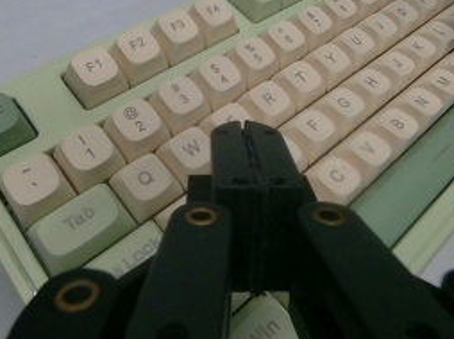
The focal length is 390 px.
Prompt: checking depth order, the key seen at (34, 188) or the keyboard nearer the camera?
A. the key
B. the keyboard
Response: A

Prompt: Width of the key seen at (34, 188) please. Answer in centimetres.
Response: 1.7 centimeters.

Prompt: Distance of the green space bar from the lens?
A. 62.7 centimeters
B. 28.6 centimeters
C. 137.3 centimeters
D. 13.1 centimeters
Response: D

